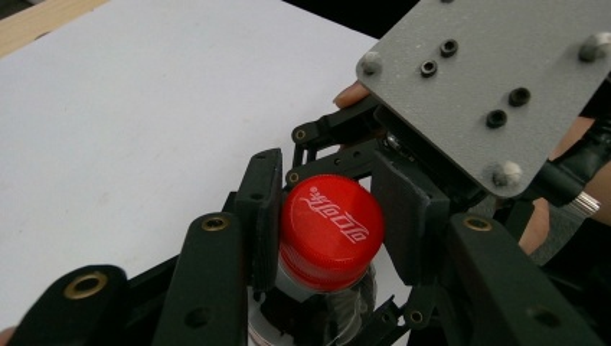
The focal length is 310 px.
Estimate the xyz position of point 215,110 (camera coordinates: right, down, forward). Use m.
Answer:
(-0.101, -0.070, 0.349)

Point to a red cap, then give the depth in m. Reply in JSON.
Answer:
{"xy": [332, 231], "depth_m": 0.089}

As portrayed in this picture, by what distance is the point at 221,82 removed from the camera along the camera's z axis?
374 millimetres

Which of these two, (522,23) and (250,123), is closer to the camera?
(522,23)

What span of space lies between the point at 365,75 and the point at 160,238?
0.752ft

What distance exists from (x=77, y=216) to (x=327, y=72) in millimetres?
319

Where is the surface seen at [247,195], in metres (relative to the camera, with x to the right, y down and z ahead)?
(-0.015, 0.006, 0.082)

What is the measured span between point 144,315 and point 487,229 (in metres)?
0.078

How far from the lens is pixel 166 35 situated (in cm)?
40.8

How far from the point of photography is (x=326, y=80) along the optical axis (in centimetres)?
40.8

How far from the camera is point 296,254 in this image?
0.086 metres

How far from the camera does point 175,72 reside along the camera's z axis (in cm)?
37.3

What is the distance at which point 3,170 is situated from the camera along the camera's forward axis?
0.898 feet

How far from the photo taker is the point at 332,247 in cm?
8.6

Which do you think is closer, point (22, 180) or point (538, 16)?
point (538, 16)

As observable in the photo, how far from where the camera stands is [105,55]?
0.372 metres

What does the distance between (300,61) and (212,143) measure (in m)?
0.178

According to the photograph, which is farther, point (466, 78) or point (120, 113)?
point (120, 113)
